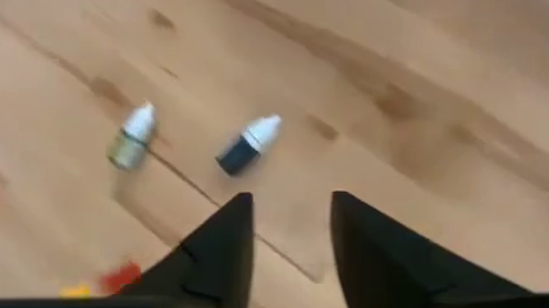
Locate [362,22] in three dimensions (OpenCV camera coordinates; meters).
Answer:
(0.057, -0.085, 0.268)

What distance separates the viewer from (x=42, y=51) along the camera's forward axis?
1.051 feet

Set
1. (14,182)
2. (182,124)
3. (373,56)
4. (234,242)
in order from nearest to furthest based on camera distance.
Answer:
1. (234,242)
2. (373,56)
3. (182,124)
4. (14,182)

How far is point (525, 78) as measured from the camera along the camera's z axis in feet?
0.805

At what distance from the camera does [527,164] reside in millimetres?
243

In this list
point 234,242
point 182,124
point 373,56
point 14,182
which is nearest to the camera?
point 234,242

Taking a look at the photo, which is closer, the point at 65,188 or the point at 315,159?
the point at 315,159

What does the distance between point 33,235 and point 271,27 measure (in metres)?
0.237

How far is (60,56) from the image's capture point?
1.038 ft

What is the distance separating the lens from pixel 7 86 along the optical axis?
326 mm

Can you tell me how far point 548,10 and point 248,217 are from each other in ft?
0.810

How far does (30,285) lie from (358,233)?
314 mm

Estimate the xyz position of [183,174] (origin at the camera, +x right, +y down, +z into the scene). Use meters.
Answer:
(-0.063, 0.014, 0.289)

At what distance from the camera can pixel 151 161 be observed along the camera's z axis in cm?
29.4

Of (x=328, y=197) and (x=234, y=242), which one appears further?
(x=328, y=197)

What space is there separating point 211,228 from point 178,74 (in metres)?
0.229

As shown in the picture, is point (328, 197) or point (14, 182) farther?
point (14, 182)

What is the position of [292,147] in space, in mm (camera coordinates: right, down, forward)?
(11, -4, 273)

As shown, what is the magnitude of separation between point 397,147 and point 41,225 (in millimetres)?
265

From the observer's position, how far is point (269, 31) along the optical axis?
0.281 m

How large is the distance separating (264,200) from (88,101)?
0.505 feet

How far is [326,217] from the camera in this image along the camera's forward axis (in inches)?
10.45

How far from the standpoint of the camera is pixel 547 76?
24.3cm
